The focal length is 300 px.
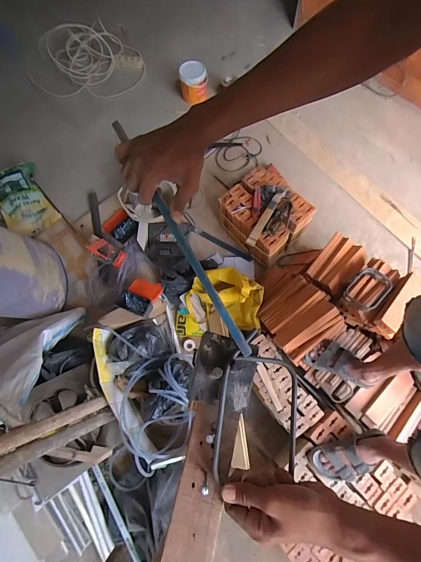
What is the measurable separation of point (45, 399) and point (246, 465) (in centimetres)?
80.6

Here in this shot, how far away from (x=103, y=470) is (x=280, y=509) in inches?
44.68

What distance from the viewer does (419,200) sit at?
1.52 metres

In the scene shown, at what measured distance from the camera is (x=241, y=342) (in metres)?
0.38

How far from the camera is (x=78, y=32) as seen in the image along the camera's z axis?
1780mm

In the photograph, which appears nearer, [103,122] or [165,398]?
[165,398]

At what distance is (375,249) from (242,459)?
3.664ft

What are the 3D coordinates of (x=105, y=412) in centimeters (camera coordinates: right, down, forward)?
(-38.0, 47.4, 108.1)

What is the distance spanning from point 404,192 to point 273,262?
0.80 m

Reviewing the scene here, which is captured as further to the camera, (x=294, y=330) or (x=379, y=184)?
(x=379, y=184)

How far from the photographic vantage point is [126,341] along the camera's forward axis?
1.20 m

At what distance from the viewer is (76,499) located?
3.723 ft

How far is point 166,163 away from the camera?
0.39 m

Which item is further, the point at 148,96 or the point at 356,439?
the point at 148,96

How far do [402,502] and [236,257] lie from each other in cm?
109.1

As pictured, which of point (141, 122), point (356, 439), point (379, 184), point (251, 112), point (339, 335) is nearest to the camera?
point (251, 112)

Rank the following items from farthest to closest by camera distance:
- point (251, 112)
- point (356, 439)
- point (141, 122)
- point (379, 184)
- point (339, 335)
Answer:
point (141, 122)
point (379, 184)
point (339, 335)
point (356, 439)
point (251, 112)

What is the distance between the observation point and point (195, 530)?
352mm

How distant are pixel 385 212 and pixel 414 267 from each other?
0.30m

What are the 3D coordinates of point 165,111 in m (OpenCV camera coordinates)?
(-0.260, -0.971, 1.715)

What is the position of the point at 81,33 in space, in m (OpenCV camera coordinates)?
(-0.768, -1.470, 1.778)

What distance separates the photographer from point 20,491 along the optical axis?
1021mm

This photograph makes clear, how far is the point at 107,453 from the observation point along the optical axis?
1106mm
